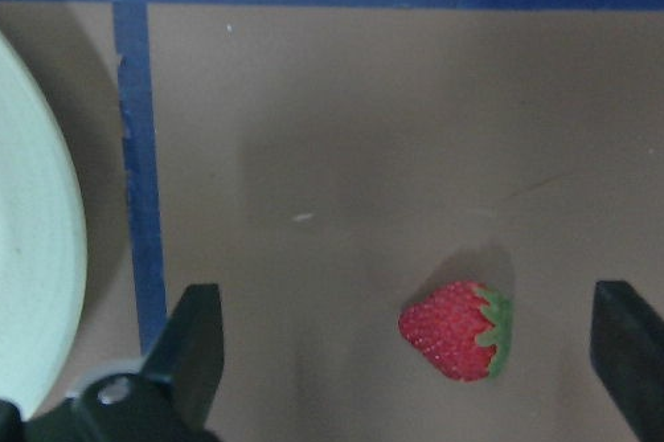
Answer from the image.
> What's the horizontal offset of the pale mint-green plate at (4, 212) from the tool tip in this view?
Left by 11.9 cm
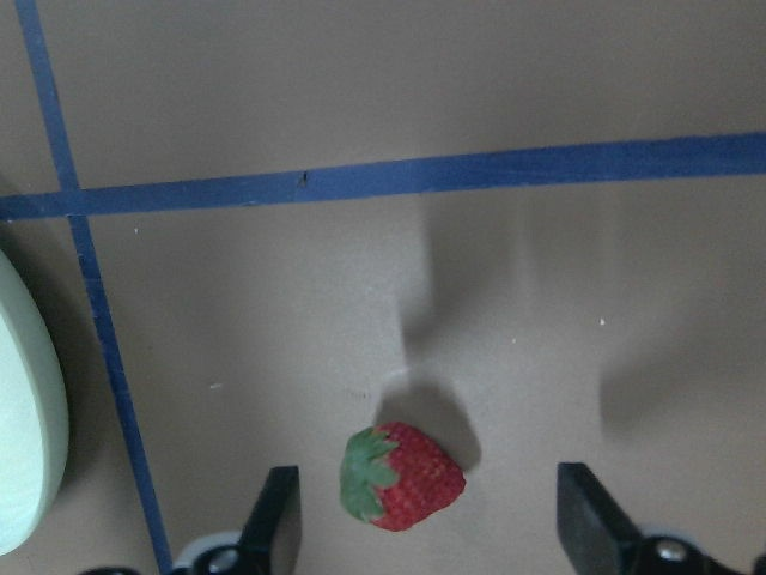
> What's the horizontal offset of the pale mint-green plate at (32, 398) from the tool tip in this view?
Left by 14.5 cm
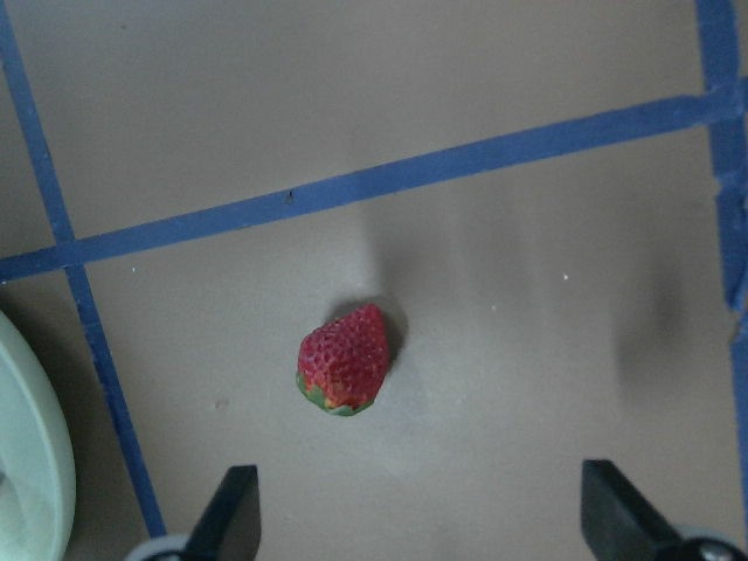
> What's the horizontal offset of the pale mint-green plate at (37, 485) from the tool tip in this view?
Left by 16.2 cm
